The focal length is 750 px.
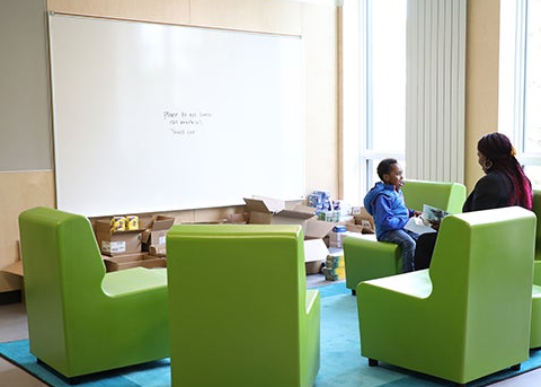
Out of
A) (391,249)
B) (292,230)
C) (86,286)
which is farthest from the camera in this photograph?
(391,249)

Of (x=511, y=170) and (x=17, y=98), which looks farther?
(x=17, y=98)

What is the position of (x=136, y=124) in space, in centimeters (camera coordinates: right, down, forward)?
(-116, -60, 659)

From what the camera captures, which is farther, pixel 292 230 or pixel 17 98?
pixel 17 98

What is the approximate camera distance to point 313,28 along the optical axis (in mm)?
7796

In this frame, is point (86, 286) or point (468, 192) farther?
point (468, 192)

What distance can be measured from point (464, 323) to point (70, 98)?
154 inches

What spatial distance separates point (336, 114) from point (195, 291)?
4.97 metres

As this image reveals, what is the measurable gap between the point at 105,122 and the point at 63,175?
57 cm

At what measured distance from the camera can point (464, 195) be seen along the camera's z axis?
6169 millimetres

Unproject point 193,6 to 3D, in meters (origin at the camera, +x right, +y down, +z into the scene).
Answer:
(-0.70, -1.70, 6.86)

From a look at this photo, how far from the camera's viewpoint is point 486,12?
6.53 metres

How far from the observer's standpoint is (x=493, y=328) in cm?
382

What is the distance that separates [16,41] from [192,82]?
1.58 meters

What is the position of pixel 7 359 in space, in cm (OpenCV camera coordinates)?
(-158, 100, 457)

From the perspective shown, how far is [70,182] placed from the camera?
6246mm

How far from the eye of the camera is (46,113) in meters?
6.11

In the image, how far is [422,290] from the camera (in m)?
3.99

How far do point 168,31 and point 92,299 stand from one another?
336cm

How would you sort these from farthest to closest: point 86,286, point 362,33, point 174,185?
1. point 362,33
2. point 174,185
3. point 86,286

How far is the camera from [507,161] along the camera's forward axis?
4.63m

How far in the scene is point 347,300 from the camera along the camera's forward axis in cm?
576

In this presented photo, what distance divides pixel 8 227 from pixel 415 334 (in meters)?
3.56
